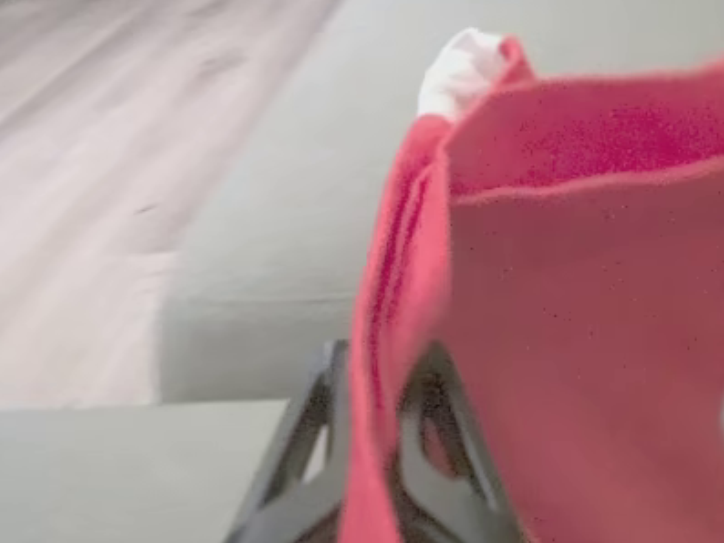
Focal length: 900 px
<question>What is the distance between the camera and the surface at column 11, row 26 (metres)?</question>
<answer>Looks like 2.74 m.</answer>
<question>Could you tell me how far apart the surface at column 73, row 505 and the surface at column 170, row 383 really are (metres)?</question>
<answer>Straight line: 0.21 m.</answer>
<question>What distance is there between the surface at column 112, row 10 and the surface at column 11, row 26 (metres)?</question>
<answer>I'd say 0.35 m.</answer>
<question>Quick one: depth of the surface at column 73, row 110 (metres)?</question>
<answer>Its depth is about 1.96 m.</answer>
<question>Which is the closer of the two, the surface at column 170, row 383 or the surface at column 72, row 498?</question>
<answer>the surface at column 72, row 498</answer>
<question>closer to camera: the surface at column 112, row 10 or the surface at column 73, row 505?</question>
<answer>Pretty sure it's the surface at column 73, row 505.</answer>
